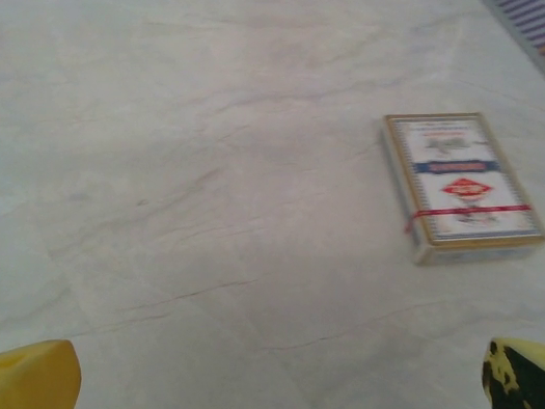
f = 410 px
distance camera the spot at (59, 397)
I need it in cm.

8.6

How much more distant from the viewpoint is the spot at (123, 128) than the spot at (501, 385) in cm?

16.0

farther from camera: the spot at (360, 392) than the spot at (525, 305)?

nope

